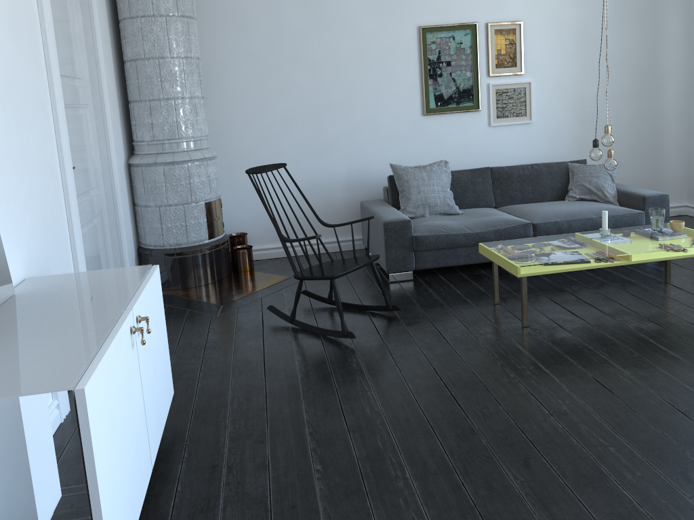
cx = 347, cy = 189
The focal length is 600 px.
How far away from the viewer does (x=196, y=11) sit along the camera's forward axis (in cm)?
517

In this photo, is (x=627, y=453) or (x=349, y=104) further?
(x=349, y=104)

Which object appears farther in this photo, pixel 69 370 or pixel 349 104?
pixel 69 370

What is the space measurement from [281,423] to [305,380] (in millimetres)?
415

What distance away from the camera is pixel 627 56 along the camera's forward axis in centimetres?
583

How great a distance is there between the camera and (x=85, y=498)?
153 centimetres

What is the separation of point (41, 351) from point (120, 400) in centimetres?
739

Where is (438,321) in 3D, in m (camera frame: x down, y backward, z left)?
(0.83, -3.71, -0.57)

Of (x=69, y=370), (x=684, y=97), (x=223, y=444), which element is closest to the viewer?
(x=223, y=444)

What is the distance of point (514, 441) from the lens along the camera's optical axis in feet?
7.86

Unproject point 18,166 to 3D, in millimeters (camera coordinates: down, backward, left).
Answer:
(-100, -2618, 1441)

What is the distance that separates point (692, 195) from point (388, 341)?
4.25 m

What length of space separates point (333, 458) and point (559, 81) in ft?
14.8

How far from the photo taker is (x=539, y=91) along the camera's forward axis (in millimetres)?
5742

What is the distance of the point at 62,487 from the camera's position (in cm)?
151

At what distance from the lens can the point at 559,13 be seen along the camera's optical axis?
567 centimetres

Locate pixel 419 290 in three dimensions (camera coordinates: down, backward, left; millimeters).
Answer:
(737, -4344, -530)

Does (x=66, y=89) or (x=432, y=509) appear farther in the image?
(x=66, y=89)

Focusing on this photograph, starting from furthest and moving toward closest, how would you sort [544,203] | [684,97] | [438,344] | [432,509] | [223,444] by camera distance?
[684,97], [544,203], [438,344], [223,444], [432,509]

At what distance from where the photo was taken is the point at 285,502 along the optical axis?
212 centimetres

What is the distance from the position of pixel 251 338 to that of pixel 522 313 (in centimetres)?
163

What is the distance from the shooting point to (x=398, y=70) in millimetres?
5505

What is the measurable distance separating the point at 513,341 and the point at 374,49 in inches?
121
